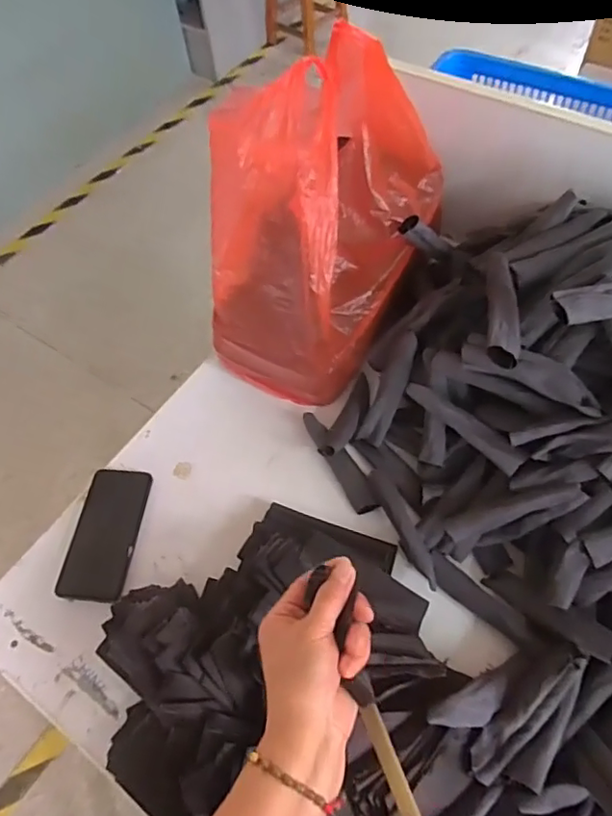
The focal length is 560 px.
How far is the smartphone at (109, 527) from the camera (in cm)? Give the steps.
Edges: (122, 470), (85, 600)
True span parallel to the image plane ~ 16.9 cm
Apparent span = sqrt((122 - 85)**2 + (600 - 470)**2) = 135 px
Depth = focal length * true span / apparent span = 560 * 16.9 / 135 = 70.1 cm
